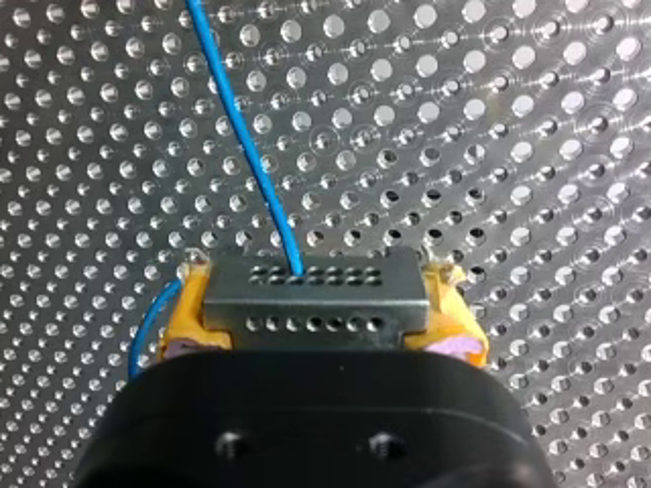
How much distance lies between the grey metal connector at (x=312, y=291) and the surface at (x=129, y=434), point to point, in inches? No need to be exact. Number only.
2
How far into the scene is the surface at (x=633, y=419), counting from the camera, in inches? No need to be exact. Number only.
12
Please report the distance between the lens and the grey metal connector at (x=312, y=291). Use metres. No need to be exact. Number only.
0.12
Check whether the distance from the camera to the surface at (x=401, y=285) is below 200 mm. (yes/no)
Yes.
